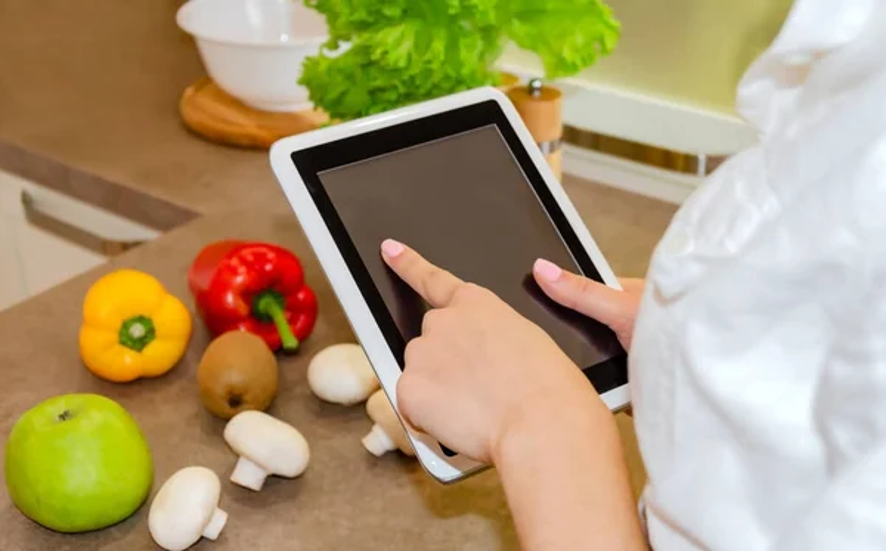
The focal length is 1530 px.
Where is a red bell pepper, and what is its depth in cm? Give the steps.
Position in the image: (253, 291)
Edges: (194, 262), (315, 321)
Size in pixels = √((315 − 194)² + (321 − 262)²) = 135 px
Physical size ≈ 9.2 cm
Depth = focal length × physical size / size in pixels = 1530 × 9.2 / 135 = 104.3 cm
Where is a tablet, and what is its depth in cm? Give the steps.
Position in the image: (451, 223)
Edges: (321, 129), (628, 398)
Size in pixels = √((628 − 321)² + (398 − 129)²) = 408 px
Physical size ≈ 24.1 cm
Depth = focal length × physical size / size in pixels = 1530 × 24.1 / 408 = 90.4 cm
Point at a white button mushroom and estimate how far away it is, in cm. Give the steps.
Position in the image: (265, 448)
Edges: (225, 432), (306, 466)
Size in pixels = √((306 − 225)² + (466 − 432)²) = 88 px
Physical size ≈ 5.2 cm
Depth = focal length × physical size / size in pixels = 1530 × 5.2 / 88 = 90.4 cm
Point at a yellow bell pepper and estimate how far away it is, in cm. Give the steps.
Position in the image: (132, 327)
Edges: (83, 321), (189, 334)
Size in pixels = √((189 − 83)² + (334 − 321)²) = 107 px
Physical size ≈ 7.0 cm
Depth = focal length × physical size / size in pixels = 1530 × 7.0 / 107 = 100.1 cm
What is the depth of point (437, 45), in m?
1.057
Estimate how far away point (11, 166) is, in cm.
133.2
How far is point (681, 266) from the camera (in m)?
0.677
